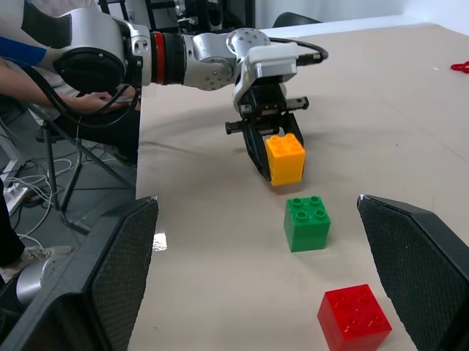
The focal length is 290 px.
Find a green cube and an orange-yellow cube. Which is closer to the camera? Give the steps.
Green cube: at (306, 223), depth ~ 23.0 cm
Orange-yellow cube: at (286, 151), depth ~ 27.1 cm
Comparison: 23.0 < 27.1
Closer to the camera: green cube
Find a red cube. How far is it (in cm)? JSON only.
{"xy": [354, 323], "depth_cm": 17.0}
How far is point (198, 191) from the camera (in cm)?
31.9
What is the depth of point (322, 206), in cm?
24.1
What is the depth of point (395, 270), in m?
0.079
